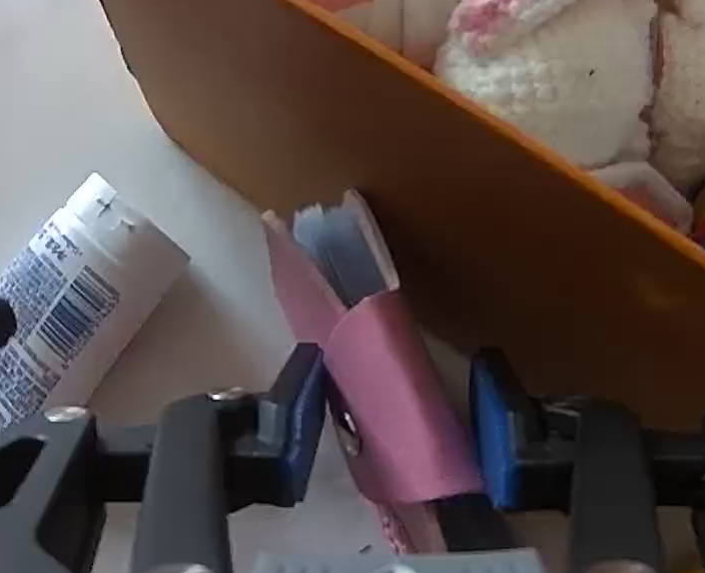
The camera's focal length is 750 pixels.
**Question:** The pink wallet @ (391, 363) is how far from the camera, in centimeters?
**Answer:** 12.3 centimeters

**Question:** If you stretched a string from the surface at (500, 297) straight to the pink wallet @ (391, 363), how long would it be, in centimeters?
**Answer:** 4.4 centimeters

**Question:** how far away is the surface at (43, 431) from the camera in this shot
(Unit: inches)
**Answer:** 3.4 inches

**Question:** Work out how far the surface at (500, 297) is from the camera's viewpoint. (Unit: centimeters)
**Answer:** 15.8 centimeters

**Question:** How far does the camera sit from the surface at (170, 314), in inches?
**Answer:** 8.8 inches

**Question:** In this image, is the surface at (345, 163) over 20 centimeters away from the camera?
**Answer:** No

